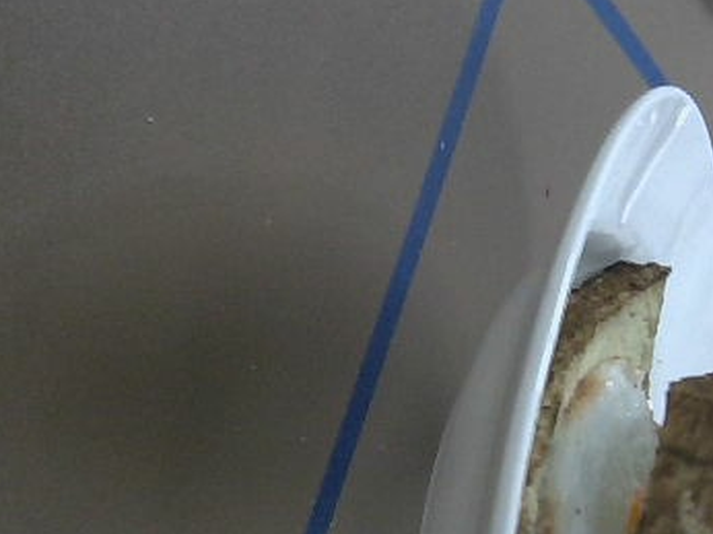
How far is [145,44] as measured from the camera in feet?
0.69

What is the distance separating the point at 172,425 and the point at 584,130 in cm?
20.6

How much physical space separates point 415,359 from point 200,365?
88 mm

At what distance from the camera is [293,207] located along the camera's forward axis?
10.06 inches

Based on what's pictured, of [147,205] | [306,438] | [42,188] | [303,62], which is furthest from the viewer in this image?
[306,438]

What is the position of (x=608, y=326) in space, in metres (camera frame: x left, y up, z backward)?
(-0.057, -0.013, -0.212)

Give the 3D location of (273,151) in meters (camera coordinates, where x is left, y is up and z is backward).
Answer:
(0.021, 0.029, -0.246)

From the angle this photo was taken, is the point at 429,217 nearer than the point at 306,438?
No

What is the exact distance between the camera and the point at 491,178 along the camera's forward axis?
324 mm

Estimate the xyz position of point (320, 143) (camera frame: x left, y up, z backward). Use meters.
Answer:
(0.010, 0.033, -0.259)

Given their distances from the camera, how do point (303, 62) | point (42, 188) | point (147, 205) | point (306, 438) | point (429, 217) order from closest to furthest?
point (42, 188)
point (147, 205)
point (303, 62)
point (306, 438)
point (429, 217)

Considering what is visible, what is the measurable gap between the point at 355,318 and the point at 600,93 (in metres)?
0.15

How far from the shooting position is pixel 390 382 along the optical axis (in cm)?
30.0

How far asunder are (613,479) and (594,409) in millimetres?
15

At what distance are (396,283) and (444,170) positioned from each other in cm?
4.0

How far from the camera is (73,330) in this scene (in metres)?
0.21

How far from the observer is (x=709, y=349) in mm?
313

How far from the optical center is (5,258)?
0.20m

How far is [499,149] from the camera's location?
0.32m

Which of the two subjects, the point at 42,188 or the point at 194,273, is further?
the point at 194,273

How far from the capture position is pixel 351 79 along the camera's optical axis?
264mm

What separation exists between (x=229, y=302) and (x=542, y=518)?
99mm

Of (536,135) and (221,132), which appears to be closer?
(221,132)
